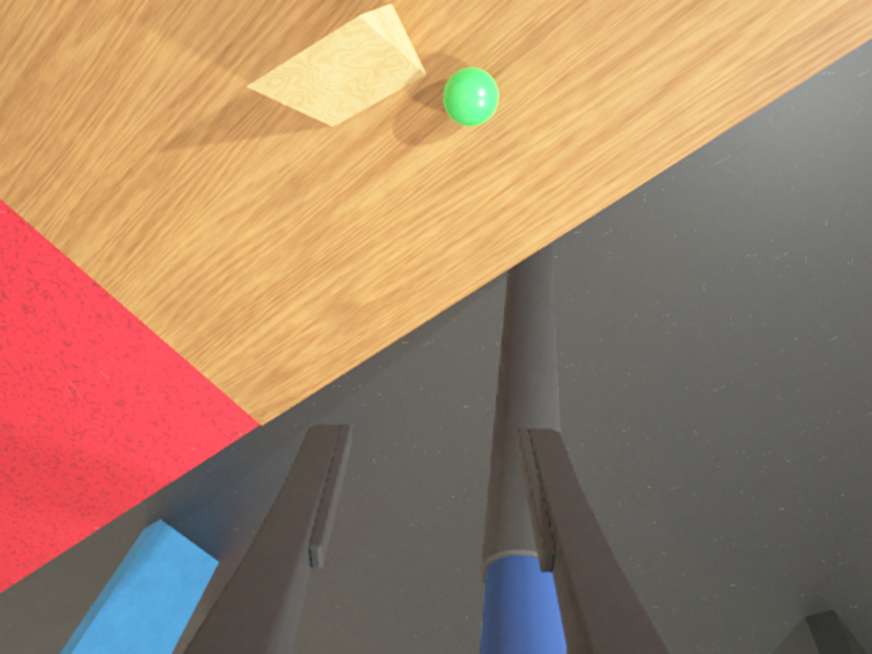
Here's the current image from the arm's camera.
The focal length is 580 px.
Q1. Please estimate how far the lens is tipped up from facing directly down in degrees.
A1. 34

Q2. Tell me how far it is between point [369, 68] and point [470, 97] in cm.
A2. 6.1

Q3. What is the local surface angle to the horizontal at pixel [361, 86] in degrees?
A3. 60

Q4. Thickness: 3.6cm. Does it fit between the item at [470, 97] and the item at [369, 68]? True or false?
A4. False

